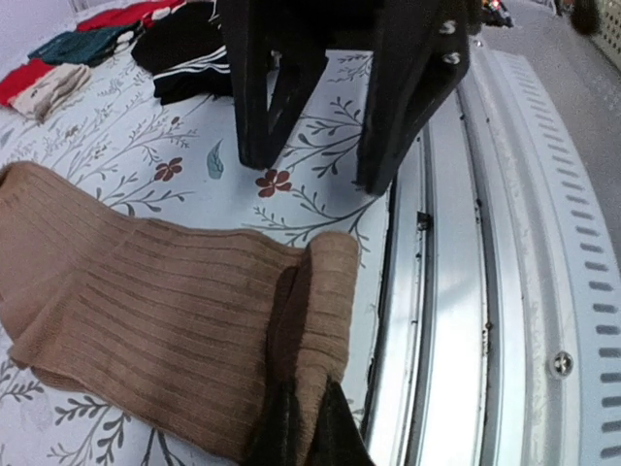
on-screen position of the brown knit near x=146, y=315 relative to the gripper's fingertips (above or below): above
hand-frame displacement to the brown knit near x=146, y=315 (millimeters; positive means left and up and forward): +63, +7, +27
